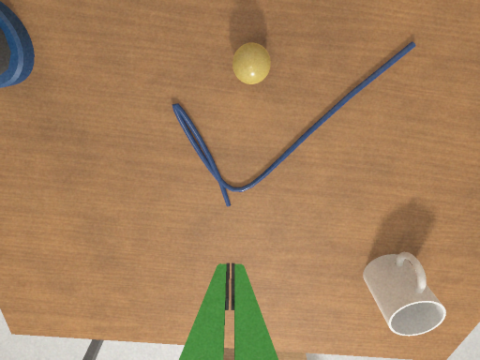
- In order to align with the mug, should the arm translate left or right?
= right
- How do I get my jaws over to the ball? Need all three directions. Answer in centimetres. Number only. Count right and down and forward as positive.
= 1.9, -5.6, 20.8
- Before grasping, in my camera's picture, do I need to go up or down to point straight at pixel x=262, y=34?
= up
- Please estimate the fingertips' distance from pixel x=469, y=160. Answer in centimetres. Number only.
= 40.4
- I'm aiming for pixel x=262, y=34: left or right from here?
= right
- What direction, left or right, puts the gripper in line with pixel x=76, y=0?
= left
